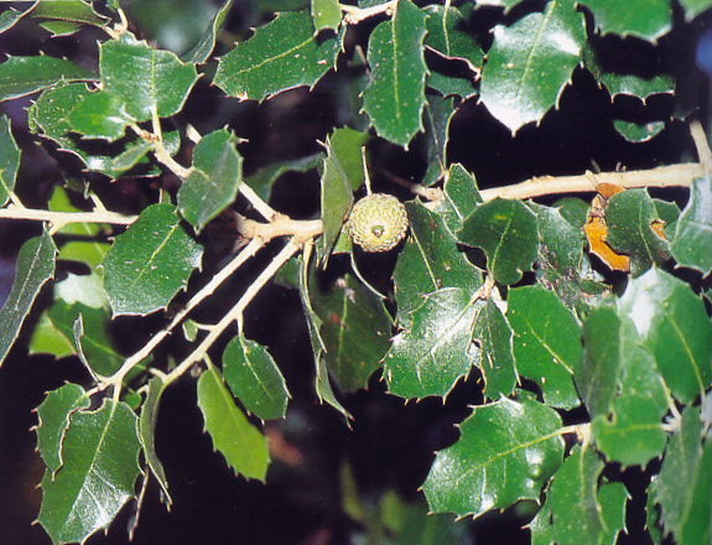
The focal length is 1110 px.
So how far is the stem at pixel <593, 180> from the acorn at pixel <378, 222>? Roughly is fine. approximately 5 centimetres
